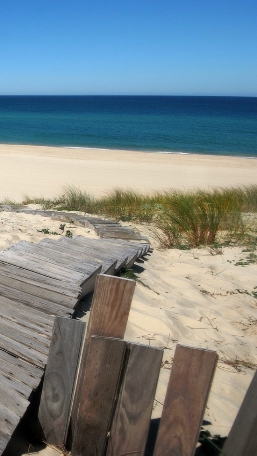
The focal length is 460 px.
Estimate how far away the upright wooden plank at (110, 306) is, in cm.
193.1
